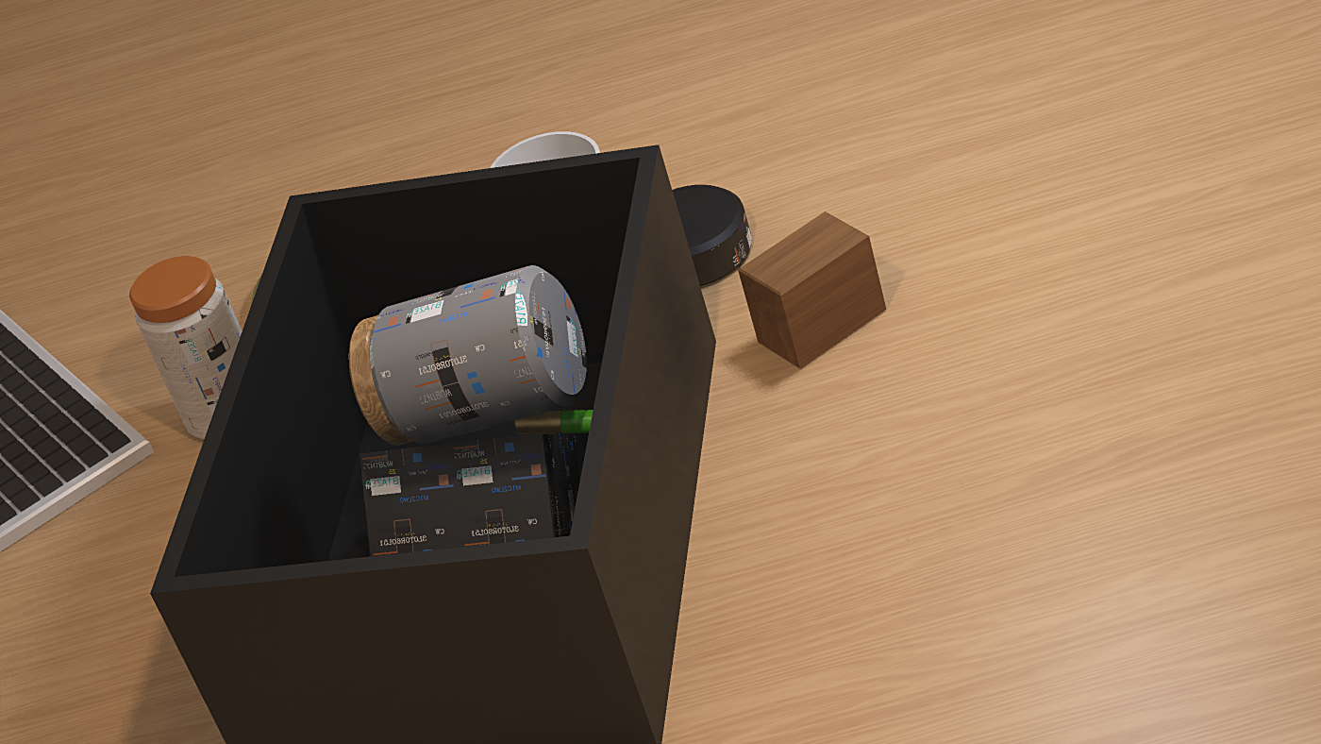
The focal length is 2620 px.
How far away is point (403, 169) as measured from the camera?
2.091 metres

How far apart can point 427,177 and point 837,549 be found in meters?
0.379

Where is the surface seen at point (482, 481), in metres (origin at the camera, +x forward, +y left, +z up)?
(1.640, 0.111, -0.069)

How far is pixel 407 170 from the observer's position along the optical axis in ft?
6.854

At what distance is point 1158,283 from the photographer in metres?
1.760

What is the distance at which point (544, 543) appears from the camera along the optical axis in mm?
1446

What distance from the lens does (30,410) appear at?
1930 mm

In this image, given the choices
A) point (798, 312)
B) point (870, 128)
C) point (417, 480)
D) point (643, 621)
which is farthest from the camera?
point (870, 128)

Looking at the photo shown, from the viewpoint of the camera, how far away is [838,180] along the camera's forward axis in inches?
76.29

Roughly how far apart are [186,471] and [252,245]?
0.867 feet

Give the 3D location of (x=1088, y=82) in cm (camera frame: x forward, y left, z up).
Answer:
(195.8, -32.0, 21.6)

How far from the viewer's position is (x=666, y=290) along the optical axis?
1694 millimetres

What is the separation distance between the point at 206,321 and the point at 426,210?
180mm

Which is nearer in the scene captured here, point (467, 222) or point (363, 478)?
point (363, 478)

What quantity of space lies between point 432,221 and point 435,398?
221 mm

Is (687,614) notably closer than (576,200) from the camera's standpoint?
Yes

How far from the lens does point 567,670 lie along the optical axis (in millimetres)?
1500
